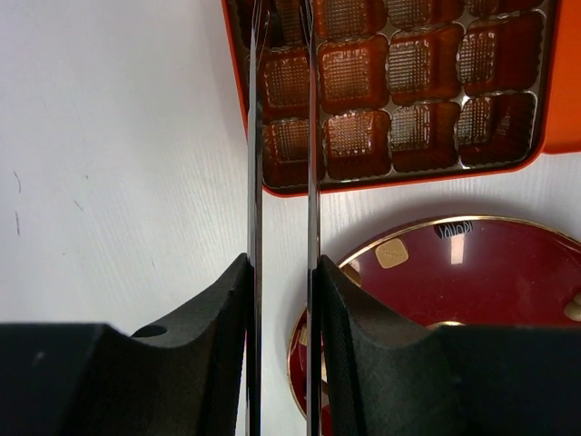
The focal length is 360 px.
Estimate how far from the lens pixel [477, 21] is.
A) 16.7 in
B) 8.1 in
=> B
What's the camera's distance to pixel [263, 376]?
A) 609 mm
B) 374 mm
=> B
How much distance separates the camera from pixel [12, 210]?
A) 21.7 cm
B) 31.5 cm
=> B
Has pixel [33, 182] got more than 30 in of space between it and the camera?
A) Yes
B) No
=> B
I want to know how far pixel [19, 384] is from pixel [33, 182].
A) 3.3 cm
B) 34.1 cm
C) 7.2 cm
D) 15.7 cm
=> B
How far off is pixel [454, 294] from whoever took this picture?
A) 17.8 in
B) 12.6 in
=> B
